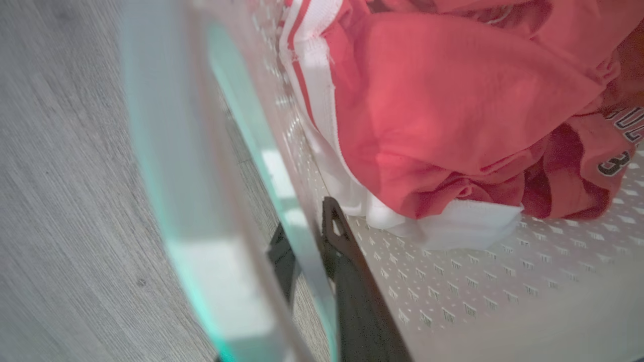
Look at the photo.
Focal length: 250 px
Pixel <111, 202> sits 239 millimeters from the camera.
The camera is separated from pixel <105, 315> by 275 millimeters.
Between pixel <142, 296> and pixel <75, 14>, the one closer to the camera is pixel <75, 14>.
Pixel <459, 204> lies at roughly 196 millimeters from the camera.
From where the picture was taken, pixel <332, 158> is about 181 millimeters away.
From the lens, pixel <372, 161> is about 171 millimeters away.
